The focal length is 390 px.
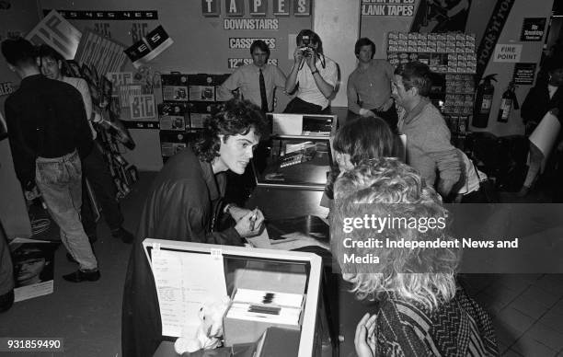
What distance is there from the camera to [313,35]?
4312mm

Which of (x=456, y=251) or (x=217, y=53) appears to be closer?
(x=456, y=251)

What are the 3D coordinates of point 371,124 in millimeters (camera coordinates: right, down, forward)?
(458, -275, 2002)

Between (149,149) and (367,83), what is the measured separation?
10.7 feet

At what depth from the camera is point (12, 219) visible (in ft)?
12.8

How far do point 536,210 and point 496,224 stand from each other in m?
1.13

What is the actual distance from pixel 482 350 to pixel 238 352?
69 cm

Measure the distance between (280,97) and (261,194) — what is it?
9.72ft

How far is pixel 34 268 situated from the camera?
348 centimetres

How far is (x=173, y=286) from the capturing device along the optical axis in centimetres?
130

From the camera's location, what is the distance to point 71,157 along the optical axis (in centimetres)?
304

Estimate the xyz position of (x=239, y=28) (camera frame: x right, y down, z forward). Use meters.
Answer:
(-0.55, -1.96, 5.16)

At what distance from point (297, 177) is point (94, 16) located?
13.4 feet

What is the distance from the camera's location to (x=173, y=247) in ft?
4.11

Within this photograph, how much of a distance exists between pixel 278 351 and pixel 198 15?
16.4 ft

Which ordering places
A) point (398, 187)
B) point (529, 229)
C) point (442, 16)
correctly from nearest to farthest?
point (398, 187)
point (529, 229)
point (442, 16)

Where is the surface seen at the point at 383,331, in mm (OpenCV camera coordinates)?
(264, 398, 1019)

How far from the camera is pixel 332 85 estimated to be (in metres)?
4.53

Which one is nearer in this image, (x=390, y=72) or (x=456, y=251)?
(x=456, y=251)

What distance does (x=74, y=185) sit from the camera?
3.20 meters

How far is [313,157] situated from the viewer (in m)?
3.39

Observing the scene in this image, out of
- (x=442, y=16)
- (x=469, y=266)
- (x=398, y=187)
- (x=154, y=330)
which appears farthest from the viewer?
(x=442, y=16)

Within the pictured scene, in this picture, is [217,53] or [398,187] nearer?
[398,187]
